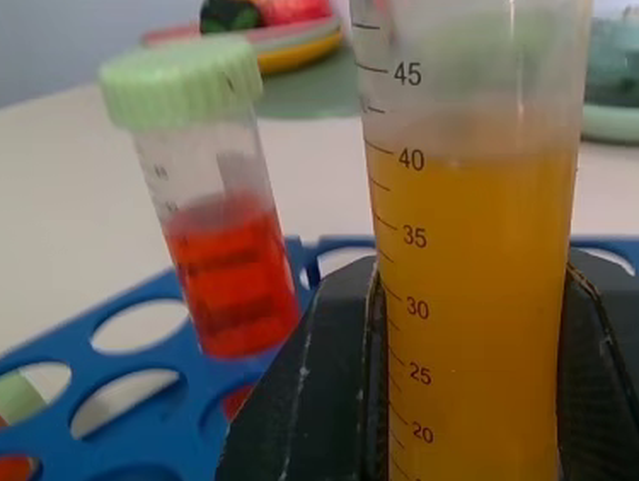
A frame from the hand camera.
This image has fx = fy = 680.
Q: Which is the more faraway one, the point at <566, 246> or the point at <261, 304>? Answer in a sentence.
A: My answer is the point at <261, 304>.
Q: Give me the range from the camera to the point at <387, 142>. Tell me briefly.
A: Roughly 75 millimetres.
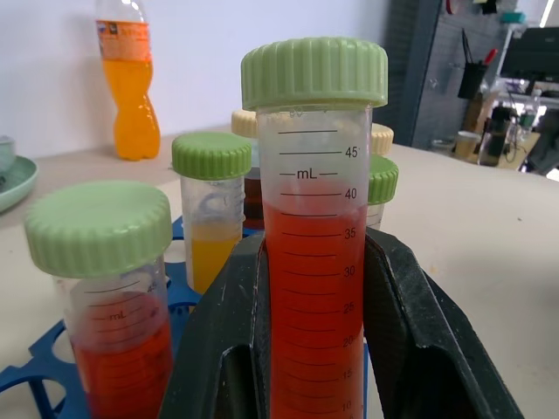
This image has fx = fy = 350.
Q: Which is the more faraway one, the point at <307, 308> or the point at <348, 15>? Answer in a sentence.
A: My answer is the point at <348, 15>.
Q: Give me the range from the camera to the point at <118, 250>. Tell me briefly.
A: Roughly 82 millimetres.
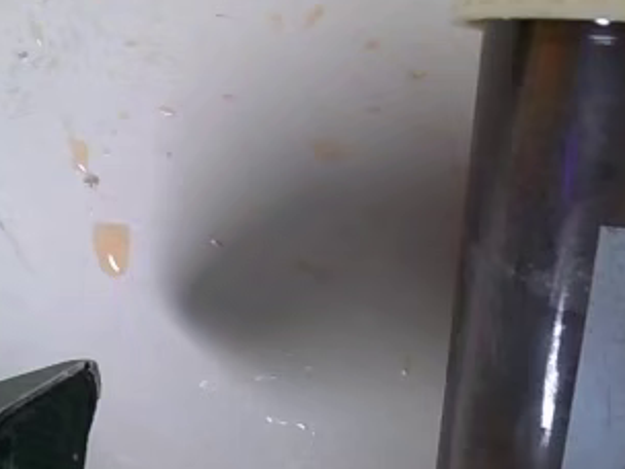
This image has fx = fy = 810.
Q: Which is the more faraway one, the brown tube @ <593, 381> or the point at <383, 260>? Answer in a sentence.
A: My answer is the point at <383, 260>.
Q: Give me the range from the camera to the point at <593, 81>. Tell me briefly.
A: Roughly 72 millimetres.
